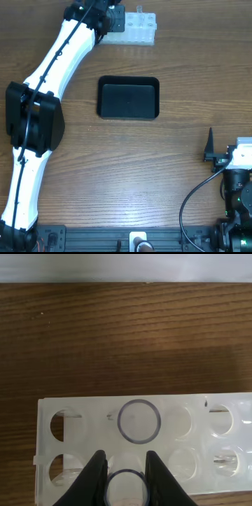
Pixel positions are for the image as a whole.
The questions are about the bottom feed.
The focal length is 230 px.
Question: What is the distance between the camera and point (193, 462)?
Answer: It's about 12.5 cm away.

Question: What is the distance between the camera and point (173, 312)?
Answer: It's about 24.5 cm away.

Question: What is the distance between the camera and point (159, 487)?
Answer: It's about 6.7 cm away.

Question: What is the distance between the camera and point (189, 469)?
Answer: It's about 12.4 cm away.

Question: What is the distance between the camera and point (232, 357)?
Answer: It's about 24.0 cm away.

